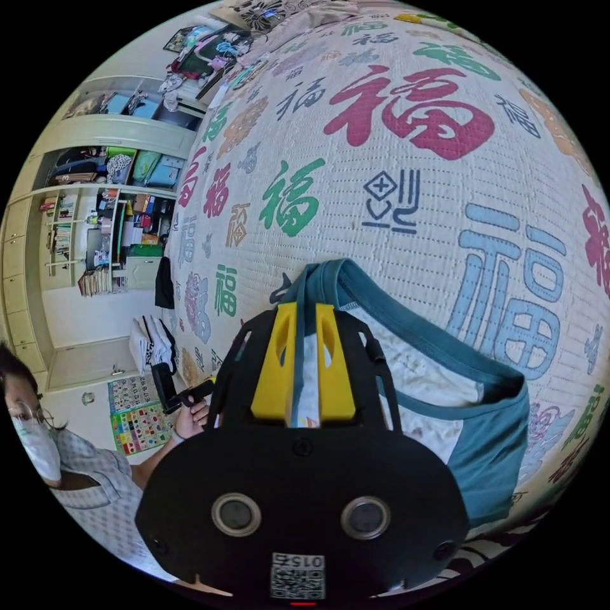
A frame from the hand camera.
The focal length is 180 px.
Which is closer to where the photo was taken from, the surface at (393, 171) or the surface at (286, 177)?
(A) the surface at (286, 177)
(B) the surface at (393, 171)
B
Which is closer to where the photo was taken from, the surface at (215, 354) or the surface at (459, 285)?
(A) the surface at (459, 285)
(B) the surface at (215, 354)
A
Which is closer to where the photo was taken from, the surface at (283, 277) or the surface at (151, 250)?
(A) the surface at (151, 250)
(B) the surface at (283, 277)
B
How far away from the viewer does the surface at (263, 269) sit?
(A) 18.6 cm
(B) 28.6 cm
B
Could you tell me how far apart the surface at (393, 171) and the surface at (283, 277) really are?
(A) 20.1 cm
(B) 29.5 cm
A
Now find how far the surface at (263, 269) is from the surface at (286, 177).
(A) 10.1 cm
(B) 6.5 cm
(C) 15.6 cm
(D) 4.2 cm
C
